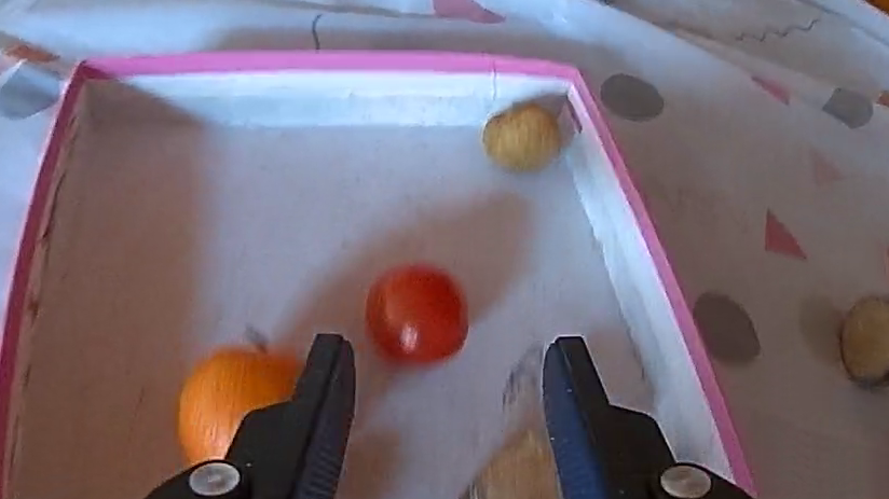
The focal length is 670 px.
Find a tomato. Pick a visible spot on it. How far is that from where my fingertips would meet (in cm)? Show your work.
Where the fingertips would meet: pixel (443, 353), depth ~ 13.1 cm
Tomato: pixel (418, 316), depth ~ 17.5 cm
Ahead = object depth - fingertip depth = 17.5 - 13.1 = 4.4 cm
Right of the fingertips ~ -0.7 cm
Down from the fingertips ~ 0.1 cm
Total distance = sqrt(ahead**2 + right**2 + down**2) = sqrt(4.4**2 + (-0.7)**2 + 0.1**2) = 4.5 cm
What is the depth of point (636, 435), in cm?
8.7
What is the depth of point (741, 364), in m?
0.21
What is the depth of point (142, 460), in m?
0.15
